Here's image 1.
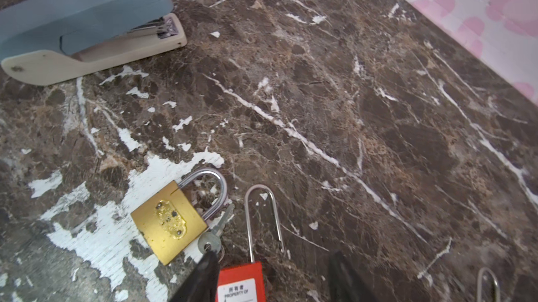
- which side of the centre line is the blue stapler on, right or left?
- Left
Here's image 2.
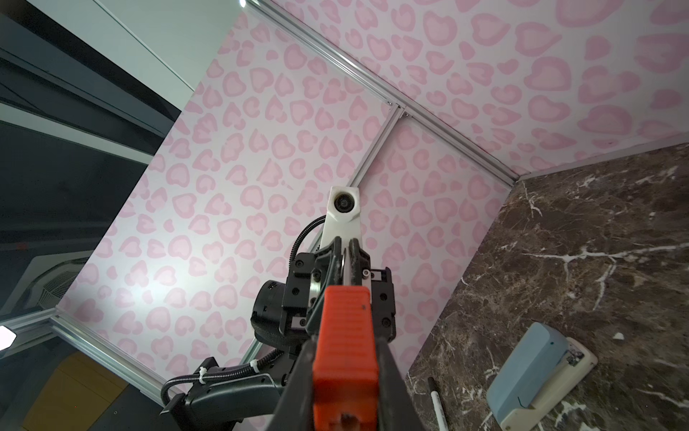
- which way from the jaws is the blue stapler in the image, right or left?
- Right
